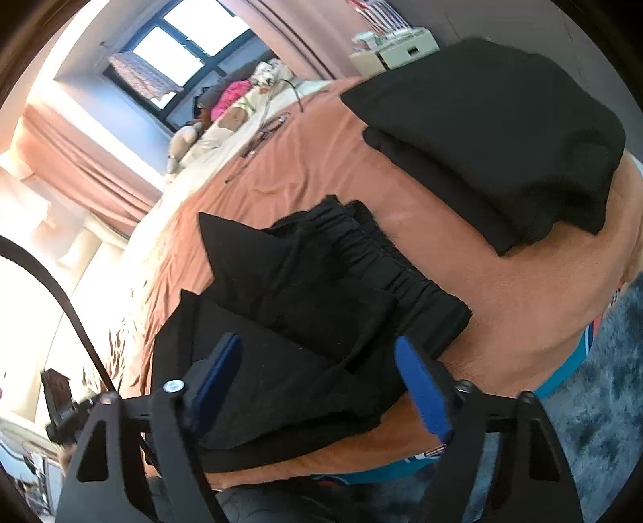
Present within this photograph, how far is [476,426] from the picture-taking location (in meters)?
0.052

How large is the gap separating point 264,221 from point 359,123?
0.234 m

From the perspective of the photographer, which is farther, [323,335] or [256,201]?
[256,201]

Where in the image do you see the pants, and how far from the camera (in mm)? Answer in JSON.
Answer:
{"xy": [306, 322], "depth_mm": 207}

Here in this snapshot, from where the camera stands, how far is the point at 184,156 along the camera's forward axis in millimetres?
1140

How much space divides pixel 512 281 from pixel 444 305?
7.2 centimetres

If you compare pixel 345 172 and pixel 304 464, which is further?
pixel 345 172

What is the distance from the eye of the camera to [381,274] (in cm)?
19.0

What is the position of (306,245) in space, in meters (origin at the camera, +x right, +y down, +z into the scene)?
(-0.010, -0.026, 0.230)

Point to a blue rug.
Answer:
[595,382]

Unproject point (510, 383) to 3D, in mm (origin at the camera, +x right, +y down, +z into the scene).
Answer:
(141, 80, 136)

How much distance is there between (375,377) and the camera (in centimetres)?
15.9

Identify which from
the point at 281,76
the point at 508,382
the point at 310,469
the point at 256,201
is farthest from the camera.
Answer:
the point at 281,76

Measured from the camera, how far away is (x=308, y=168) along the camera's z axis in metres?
0.407

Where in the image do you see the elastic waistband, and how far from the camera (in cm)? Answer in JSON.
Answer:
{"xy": [386, 262], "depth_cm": 19.5}

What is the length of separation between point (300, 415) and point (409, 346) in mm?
111

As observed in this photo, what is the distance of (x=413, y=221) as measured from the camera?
0.237 metres

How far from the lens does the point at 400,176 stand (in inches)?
10.77

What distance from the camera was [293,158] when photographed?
0.458 m

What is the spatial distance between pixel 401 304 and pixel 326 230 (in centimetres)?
10.6
